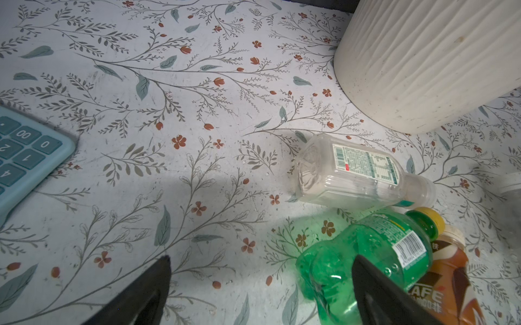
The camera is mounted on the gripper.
[request] After swapping the teal calculator with the green bottle at 391,237, is the green bottle at 391,237 on the right or left side of the teal calculator, as seen by the camera?
[reply] left
[request] Should someone behind the camera, looking the same way, grab the brown bottle at 442,291 with their right or left hand if they want to reach across their body?
[reply] left
[request] Reading the photo row by row from the bottom, which of the brown bottle at 442,291 or the green bottle at 391,237 would you reach first?
[reply] the brown bottle
[request] Pulling the brown bottle at 442,291 toward the side edge of the photo it's closest to: right or left?
[reply] right
[request] The arm nudges the teal calculator directly toward the green bottle at 391,237. In which image direction does the teal calculator move, left or right?
[reply] right
[request] Cutting away the image from the bottom up, is the green bottle at 391,237 gone before the teal calculator?
[reply] yes
